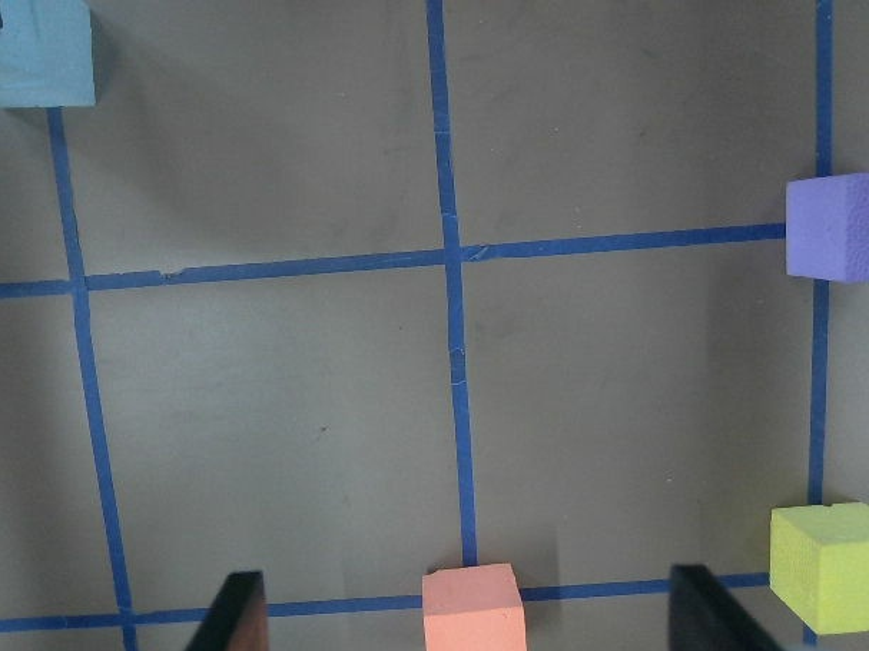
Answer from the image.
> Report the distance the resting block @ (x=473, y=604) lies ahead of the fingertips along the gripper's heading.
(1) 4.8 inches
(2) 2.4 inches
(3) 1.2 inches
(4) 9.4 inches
4
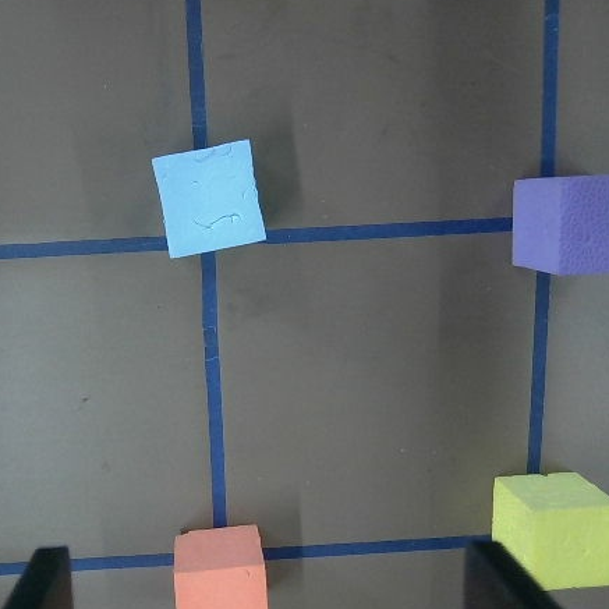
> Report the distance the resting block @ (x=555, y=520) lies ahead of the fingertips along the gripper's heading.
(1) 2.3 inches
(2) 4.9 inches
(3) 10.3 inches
3
